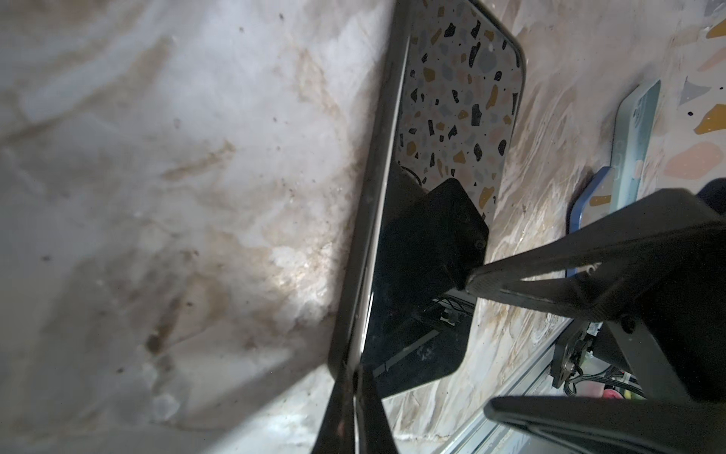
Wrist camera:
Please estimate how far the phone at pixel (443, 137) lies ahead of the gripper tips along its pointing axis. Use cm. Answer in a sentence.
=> Only counting the approach direction, the phone at pixel (443, 137) is forward of the fingertip plane by 5.1 cm.
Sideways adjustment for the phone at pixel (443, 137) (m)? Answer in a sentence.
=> The sideways correction needed to align the end effector with the phone at pixel (443, 137) is 0.037 m right.
